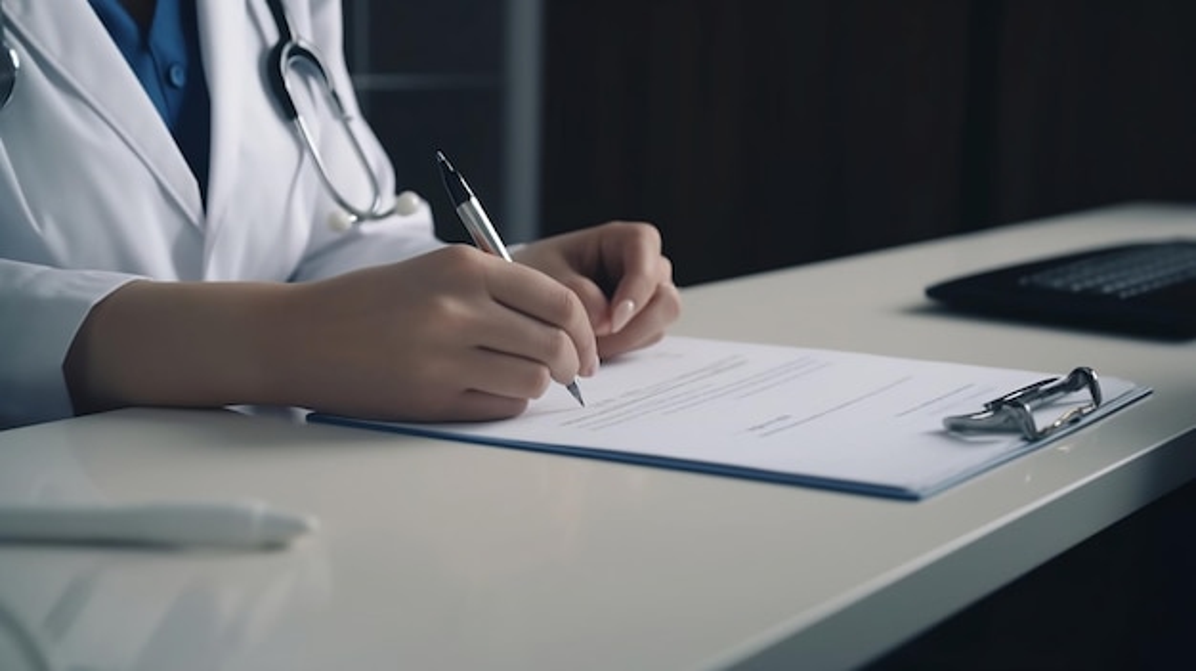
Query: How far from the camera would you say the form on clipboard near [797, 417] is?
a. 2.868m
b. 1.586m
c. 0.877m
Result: c
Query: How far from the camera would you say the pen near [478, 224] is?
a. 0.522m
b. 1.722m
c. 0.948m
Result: c
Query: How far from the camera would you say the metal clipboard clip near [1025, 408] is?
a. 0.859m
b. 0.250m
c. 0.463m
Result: a
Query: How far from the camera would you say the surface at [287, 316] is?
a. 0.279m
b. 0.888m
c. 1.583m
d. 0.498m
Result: b
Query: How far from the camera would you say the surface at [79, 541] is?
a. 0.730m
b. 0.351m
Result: a
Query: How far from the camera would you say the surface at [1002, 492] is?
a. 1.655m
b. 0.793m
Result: b
